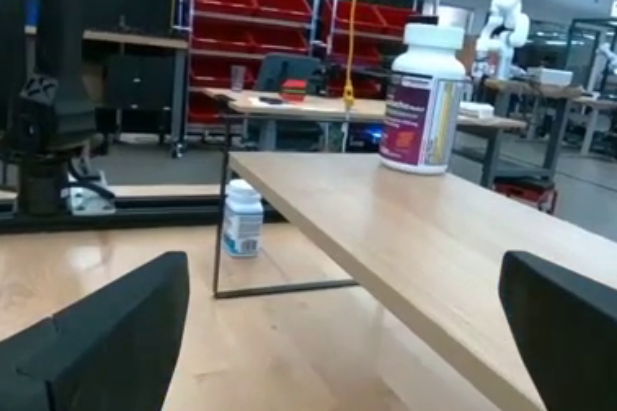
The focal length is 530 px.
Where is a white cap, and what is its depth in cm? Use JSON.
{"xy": [430, 36], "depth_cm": 45.9}
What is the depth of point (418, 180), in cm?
45.5
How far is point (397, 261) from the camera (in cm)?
27.3
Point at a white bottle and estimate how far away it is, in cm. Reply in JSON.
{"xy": [426, 87], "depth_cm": 45.8}
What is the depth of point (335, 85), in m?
3.435
